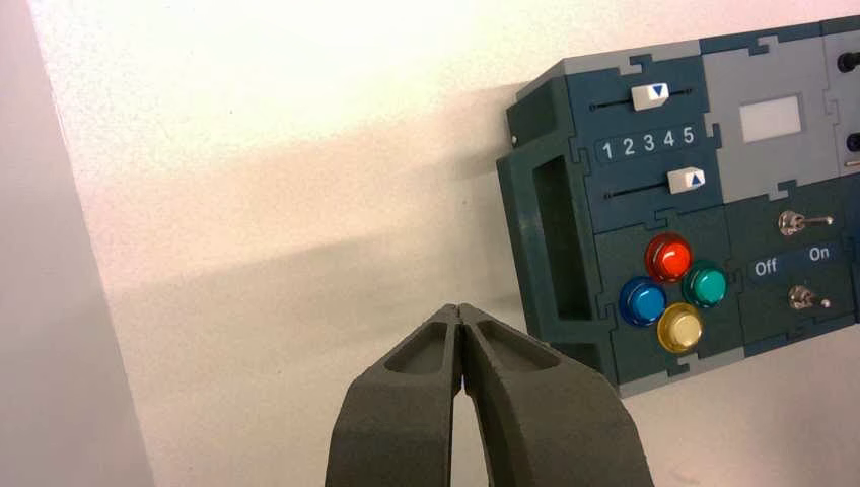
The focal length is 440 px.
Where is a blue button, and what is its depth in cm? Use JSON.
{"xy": [643, 296], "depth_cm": 27.5}
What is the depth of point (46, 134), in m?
0.30
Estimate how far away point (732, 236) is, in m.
0.30
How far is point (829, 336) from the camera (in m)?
0.42
